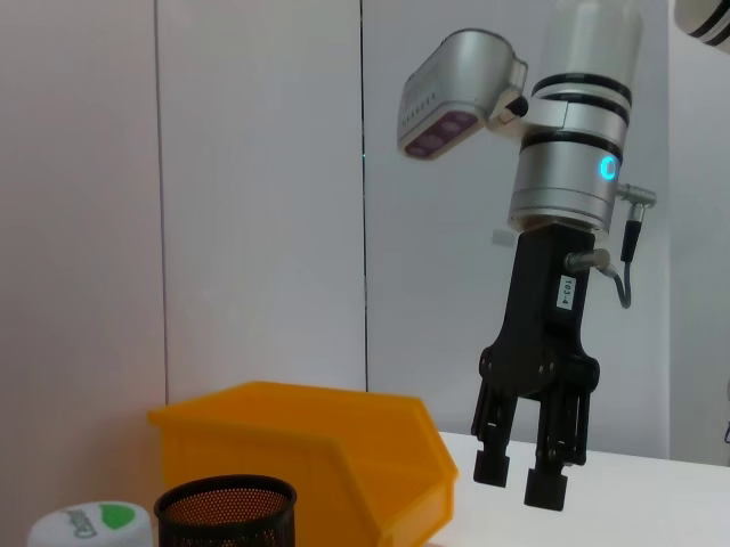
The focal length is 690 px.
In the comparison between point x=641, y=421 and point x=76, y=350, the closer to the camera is point x=76, y=350.
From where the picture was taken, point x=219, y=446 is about 21in away.
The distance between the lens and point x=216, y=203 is 28in.
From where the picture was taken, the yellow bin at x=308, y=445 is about 19in away.
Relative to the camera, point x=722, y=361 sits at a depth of 91in.
